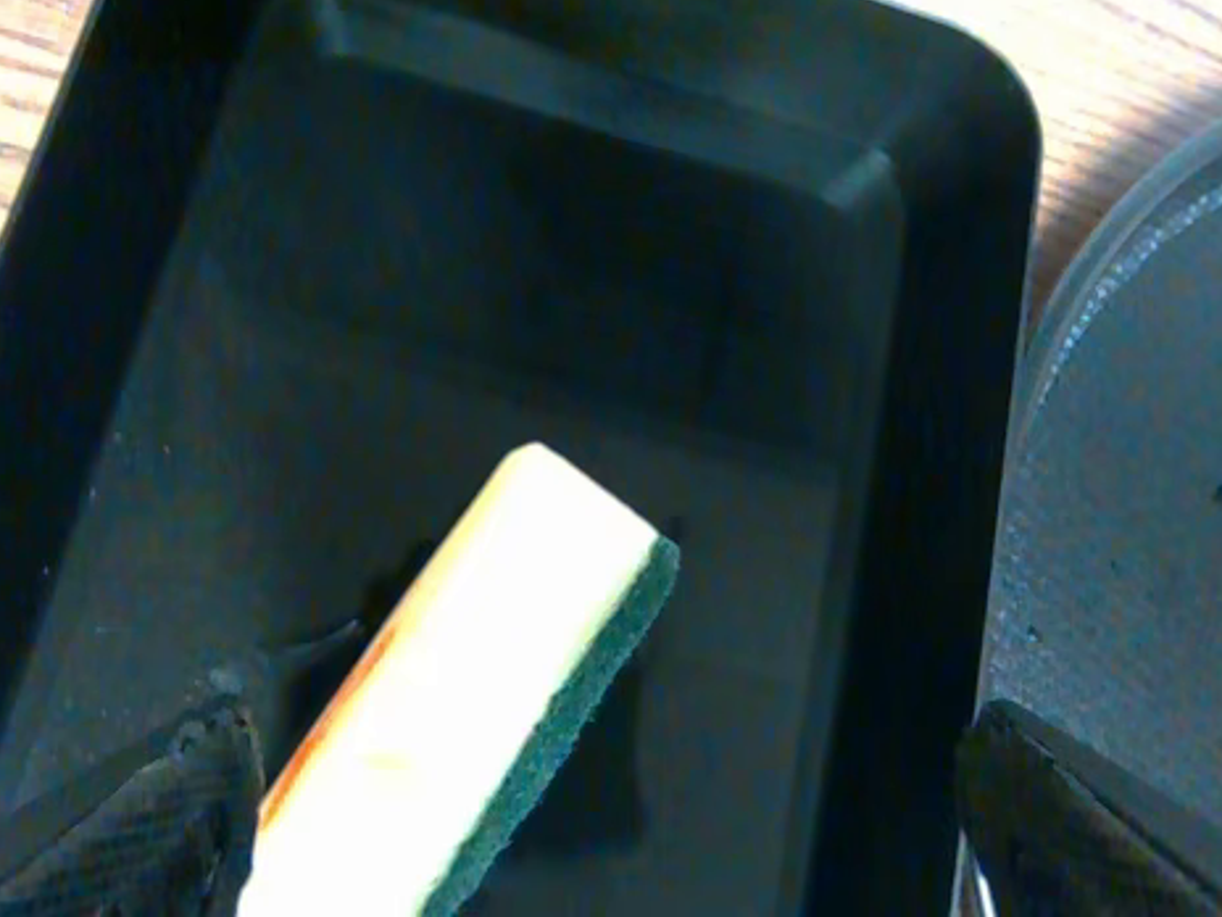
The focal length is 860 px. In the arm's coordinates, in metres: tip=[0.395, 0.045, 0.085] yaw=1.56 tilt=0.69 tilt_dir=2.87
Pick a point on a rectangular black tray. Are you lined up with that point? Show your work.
Rectangular black tray: at (923, 285)
Where the gripper would land if it went straight down: (553, 711)
Error right in the picture ≈ 0.097 m
Error up in the picture ≈ 0.097 m
Picture right, in the arm's axes = (cos(yaw), sin(yaw)) = (cos(1.56), sin(1.56)) = (0.011, 1.000)
Picture up, in the arm's axes = (-sin(yaw), cos(yaw)) = (-1.000, 0.011)
Move = error right × picture right + error up × picture up = 0.097 × (0.011, 1.000) + 0.097 × (-1.000, 0.011) = (-0.096, 0.098) m
Goal = tip + move = (0.395, 0.045) + (-0.096, 0.098) = (0.299, 0.143) m
Length of the move = √((-0.096)² + 0.098²) = 0.137 m
Lined up (within 0.02 m)? 0.137 ≥ 0.02, so no
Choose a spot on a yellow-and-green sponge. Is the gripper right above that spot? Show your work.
Yellow-and-green sponge: at (462, 707)
Where the gripper would land if it went straight down: (553, 711)
Error right in the picture ≈ -0.014 m
Error up in the picture ≈ 0.001 m
Picture right, in the arm's axes = (cos(yaw), sin(yaw)) = (cos(1.56), sin(1.56)) = (0.011, 1.000)
Picture up, in the arm's axes = (-sin(yaw), cos(yaw)) = (-1.000, 0.011)
Move = error right × picture right + error up × picture up = -0.014 × (0.011, 1.000) + 0.001 × (-1.000, 0.011) = (-0.001, -0.014) m
Goal = tip + move = (0.395, 0.045) + (-0.001, -0.014) = (0.394, 0.031) m
Length of the move = √((-0.001)² + (-0.014)²) = 0.014 m
Lined up (within 0.02 m)? 0.014 < 0.02, so yes
